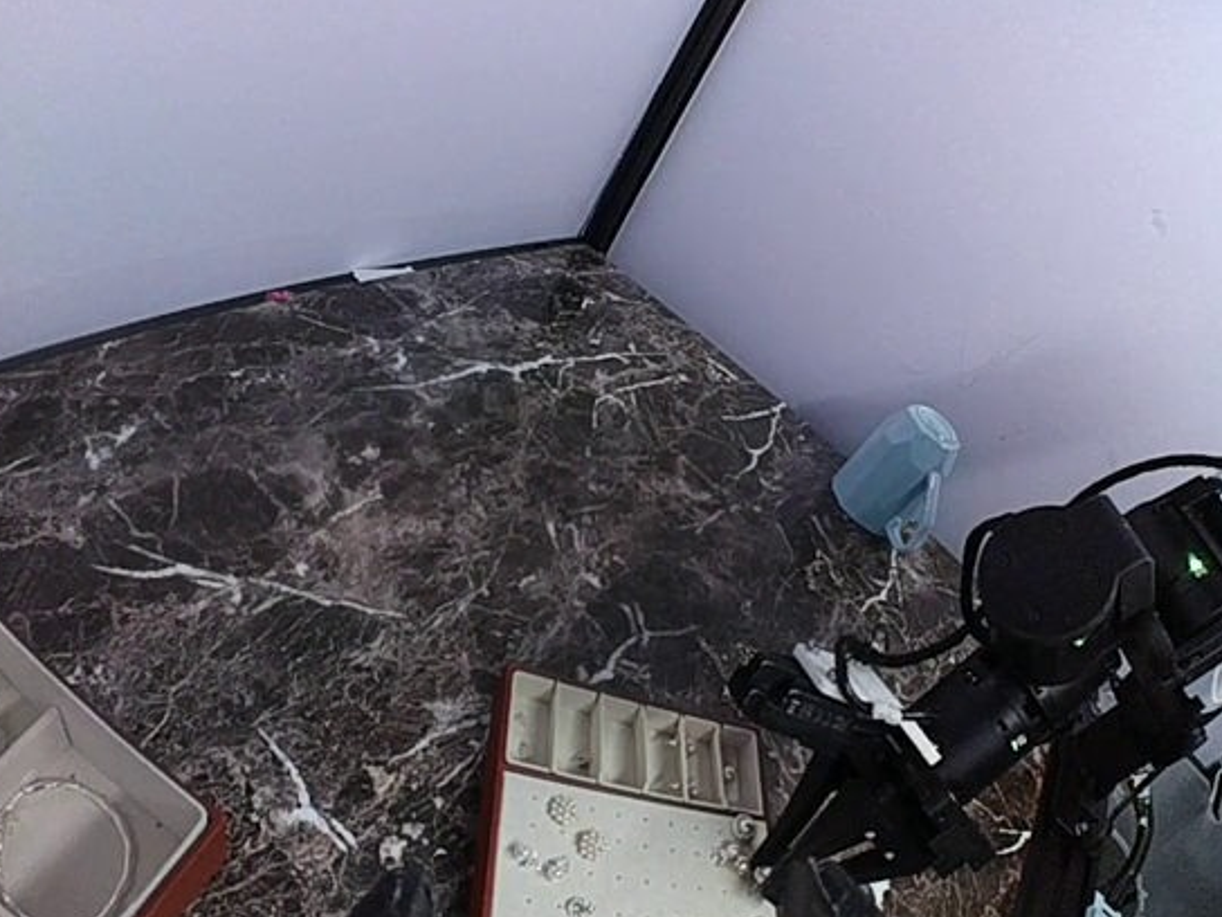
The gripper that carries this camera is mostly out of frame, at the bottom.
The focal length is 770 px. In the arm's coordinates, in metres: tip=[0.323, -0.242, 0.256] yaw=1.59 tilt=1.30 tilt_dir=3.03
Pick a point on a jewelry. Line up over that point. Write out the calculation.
Jewelry: pixel (1, 825)
Spot straight below the gripper: below the picture
Offset right in the picture ~ -0.160 m
Offset up in the picture ~ 0.051 m
Picture right, in the arm's axes = (cos(yaw), sin(yaw)) = (cos(1.59), sin(1.59)) = (-0.019, 1.000)
Picture up, in the arm's axes = (-sin(yaw), cos(yaw)) = (-1.000, -0.019)
Move = offset right * picture right + offset up * picture up = -0.160 * (-0.019, 1.000) + 0.051 * (-1.000, -0.019) = (-0.048, -0.161) m
Target = tip + move = (0.323, -0.242) + (-0.048, -0.161) = (0.275, -0.403) m
Length of the move = sqrt((-0.048)**2 + (-0.161)**2) = 0.168 m
Lined up already (within 0.02 m)? 0.168 >= 0.02, so no
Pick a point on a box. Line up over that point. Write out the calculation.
Box: pixel (106, 837)
Spot straight below the gripper: below the picture
Offset right in the picture ~ -0.116 m
Offset up in the picture ~ 0.064 m
Picture right, in the arm's axes = (cos(yaw), sin(yaw)) = (cos(1.59), sin(1.59)) = (-0.019, 1.000)
Picture up, in the arm's axes = (-sin(yaw), cos(yaw)) = (-1.000, -0.019)
Move = offset right * picture right + offset up * picture up = -0.116 * (-0.019, 1.000) + 0.064 * (-1.000, -0.019) = (-0.062, -0.117) m
Target = tip + move = (0.323, -0.242) + (-0.062, -0.117) = (0.261, -0.359) m
Length of the move = sqrt((-0.062)**2 + (-0.117)**2) = 0.132 m
Lined up already (within 0.02 m)? 0.132 >= 0.02, so no
